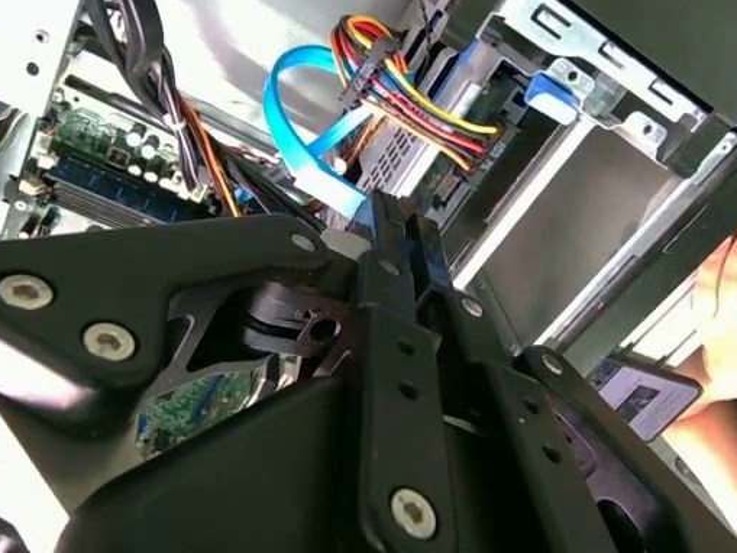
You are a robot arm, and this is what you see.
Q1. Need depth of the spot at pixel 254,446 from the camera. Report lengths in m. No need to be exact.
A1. ~0.07m

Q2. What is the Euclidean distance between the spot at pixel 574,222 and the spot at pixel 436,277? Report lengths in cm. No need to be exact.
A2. ~16cm

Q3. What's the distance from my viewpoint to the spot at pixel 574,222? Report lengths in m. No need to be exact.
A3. ~0.27m

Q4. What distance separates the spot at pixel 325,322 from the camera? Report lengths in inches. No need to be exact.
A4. ~4in

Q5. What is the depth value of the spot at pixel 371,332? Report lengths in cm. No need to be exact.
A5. ~9cm

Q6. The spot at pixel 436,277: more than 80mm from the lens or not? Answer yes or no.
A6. Yes

